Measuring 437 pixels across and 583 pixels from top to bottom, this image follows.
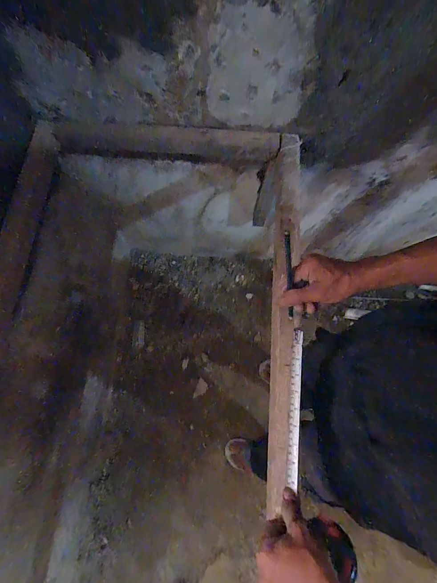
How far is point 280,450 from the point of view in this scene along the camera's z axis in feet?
1.366

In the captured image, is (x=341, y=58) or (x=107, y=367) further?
(x=107, y=367)

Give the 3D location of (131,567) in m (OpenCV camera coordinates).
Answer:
(-0.328, 1.040, 1.038)

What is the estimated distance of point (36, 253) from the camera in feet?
3.421

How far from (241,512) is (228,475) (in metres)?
0.131

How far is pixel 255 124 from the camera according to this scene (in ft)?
1.931

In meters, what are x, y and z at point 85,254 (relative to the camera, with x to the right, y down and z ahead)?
(-0.551, -0.154, 1.137)

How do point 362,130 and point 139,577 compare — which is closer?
point 362,130

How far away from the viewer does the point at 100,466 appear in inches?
41.78

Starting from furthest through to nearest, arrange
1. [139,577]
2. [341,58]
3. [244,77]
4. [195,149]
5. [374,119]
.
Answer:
[139,577], [195,149], [374,119], [244,77], [341,58]

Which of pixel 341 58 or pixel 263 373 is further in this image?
pixel 263 373

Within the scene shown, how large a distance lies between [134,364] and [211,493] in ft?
1.945

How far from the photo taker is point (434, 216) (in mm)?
889

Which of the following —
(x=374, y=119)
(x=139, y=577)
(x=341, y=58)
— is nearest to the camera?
(x=341, y=58)

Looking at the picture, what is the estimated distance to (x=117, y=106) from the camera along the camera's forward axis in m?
0.586

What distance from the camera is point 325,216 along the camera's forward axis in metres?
0.913

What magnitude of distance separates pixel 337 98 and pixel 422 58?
0.127 meters

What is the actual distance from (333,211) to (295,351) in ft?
2.001

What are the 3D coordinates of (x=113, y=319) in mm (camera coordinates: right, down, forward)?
(-458, 122, 1201)

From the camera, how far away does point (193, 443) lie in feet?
3.718

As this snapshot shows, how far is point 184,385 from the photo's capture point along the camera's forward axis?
1178mm

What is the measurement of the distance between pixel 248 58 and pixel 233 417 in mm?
1148

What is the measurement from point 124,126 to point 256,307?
0.848 metres
